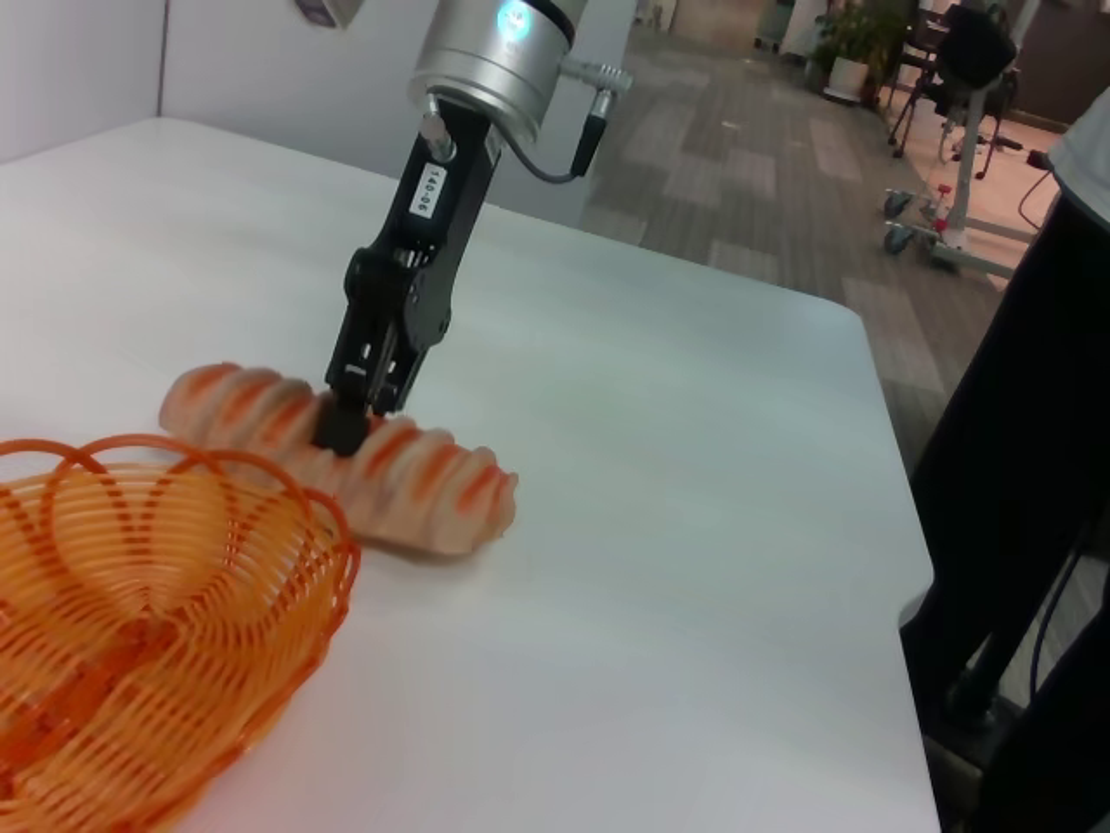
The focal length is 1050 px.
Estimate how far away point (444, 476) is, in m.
0.389
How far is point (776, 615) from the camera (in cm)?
41.9
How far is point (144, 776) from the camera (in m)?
0.279
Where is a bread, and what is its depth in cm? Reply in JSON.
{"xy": [427, 493], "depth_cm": 38.3}
